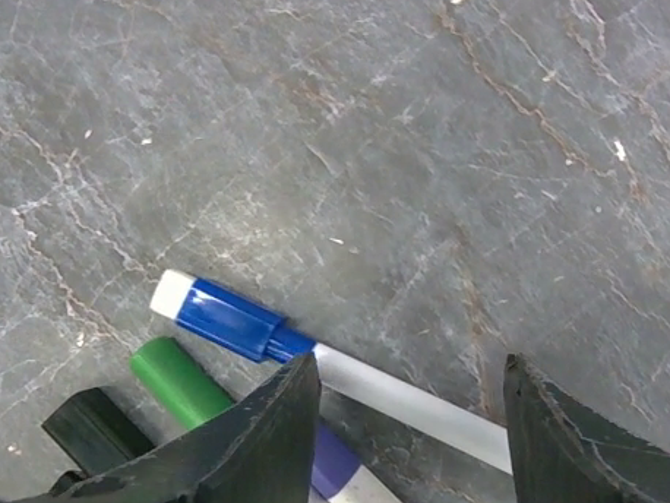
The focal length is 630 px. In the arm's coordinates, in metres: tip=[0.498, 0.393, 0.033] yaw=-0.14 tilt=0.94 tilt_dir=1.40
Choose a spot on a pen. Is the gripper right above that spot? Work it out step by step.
Pen: pixel (217, 315)
Going straight down, the gripper lands at: (409, 363)
Gap right in the image ≈ -0.048 m
Gap up in the image ≈ 0.012 m
Image right, in the arm's axes = (cos(yaw), sin(yaw)) = (cos(-0.14), sin(-0.14)) = (0.990, -0.140)
Image up, in the arm's axes = (-sin(yaw), cos(yaw)) = (0.140, 0.990)
Move = gap right × image right + gap up × image up = -0.048 × (0.990, -0.140) + 0.012 × (0.140, 0.990) = (-0.046, 0.019) m
New position = tip + move = (0.498, 0.393) + (-0.046, 0.019) = (0.452, 0.412) m
Distance to move = √((-0.046)² + 0.019²) = 0.050 m
Lined up (within 0.02 m)? 0.050 ≥ 0.02, so no
